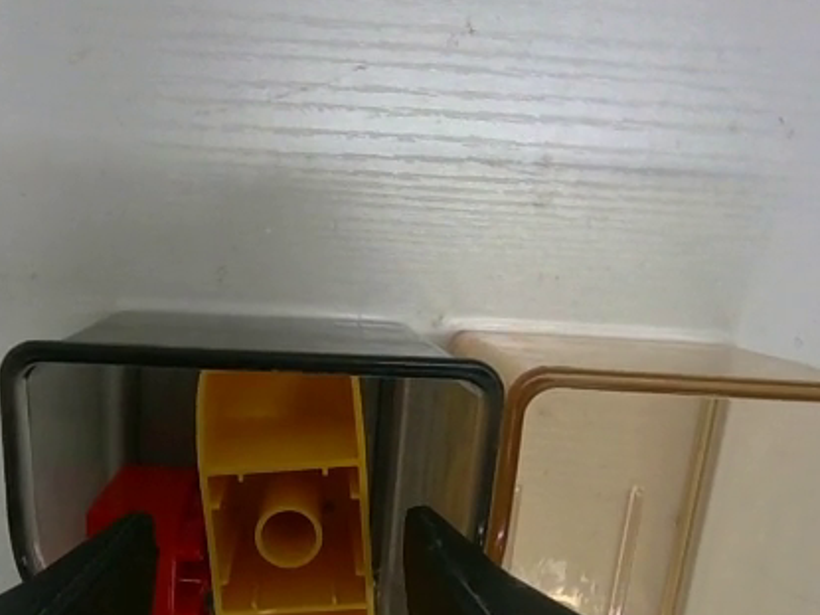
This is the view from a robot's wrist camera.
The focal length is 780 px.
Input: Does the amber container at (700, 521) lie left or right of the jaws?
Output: Right
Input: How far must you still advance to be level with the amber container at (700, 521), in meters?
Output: 0.029 meters
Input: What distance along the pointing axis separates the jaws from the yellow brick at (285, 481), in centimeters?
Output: 0.8 centimeters
